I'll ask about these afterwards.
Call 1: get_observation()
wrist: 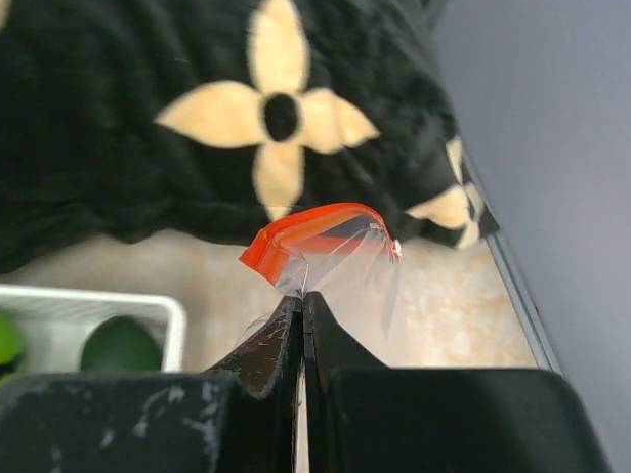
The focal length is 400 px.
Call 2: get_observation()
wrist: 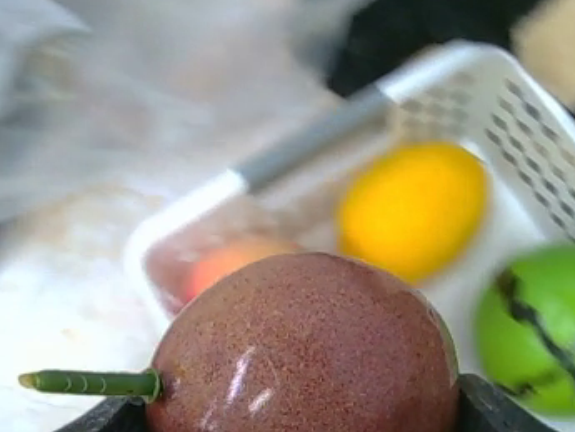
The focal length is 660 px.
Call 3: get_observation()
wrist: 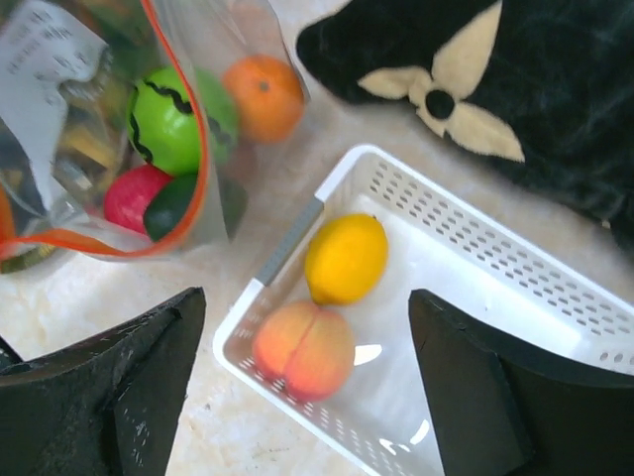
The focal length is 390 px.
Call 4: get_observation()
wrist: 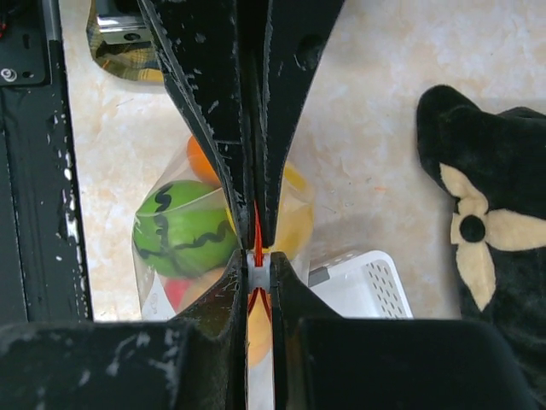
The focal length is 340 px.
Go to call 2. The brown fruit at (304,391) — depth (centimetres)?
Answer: Looks like 10.5 cm.
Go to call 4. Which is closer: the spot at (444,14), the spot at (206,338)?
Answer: The spot at (206,338) is nearer.
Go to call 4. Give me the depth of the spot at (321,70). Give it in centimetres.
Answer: Estimated at 39.8 cm.
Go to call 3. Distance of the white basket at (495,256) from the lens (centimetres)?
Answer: Close to 33.9 cm.
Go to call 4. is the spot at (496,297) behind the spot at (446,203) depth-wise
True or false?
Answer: False
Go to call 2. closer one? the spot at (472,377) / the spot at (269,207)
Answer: That would be the spot at (472,377).
